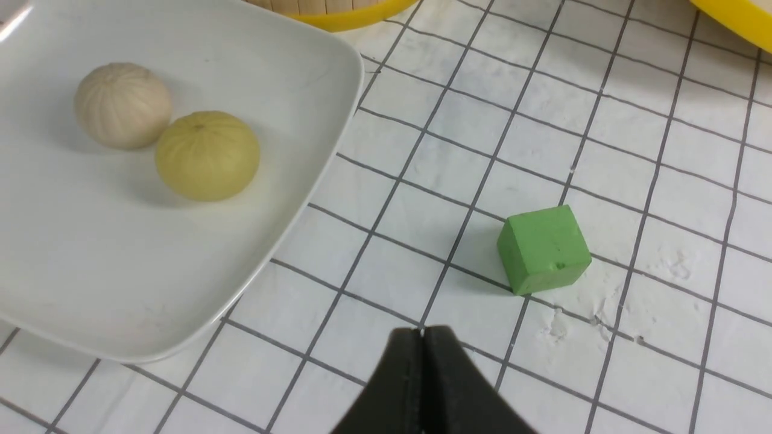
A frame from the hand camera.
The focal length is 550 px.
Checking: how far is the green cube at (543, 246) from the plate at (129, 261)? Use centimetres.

22.9

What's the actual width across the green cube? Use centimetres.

4.6

